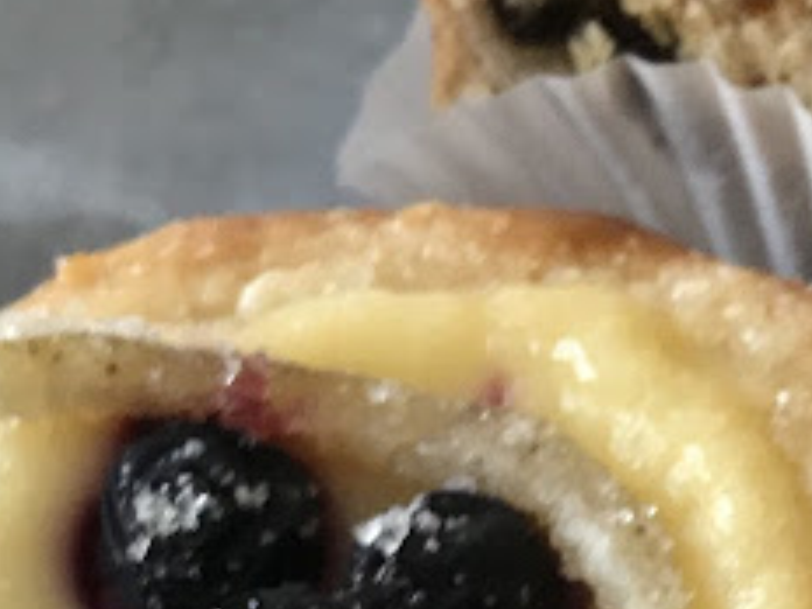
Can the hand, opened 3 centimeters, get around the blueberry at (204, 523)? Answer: yes
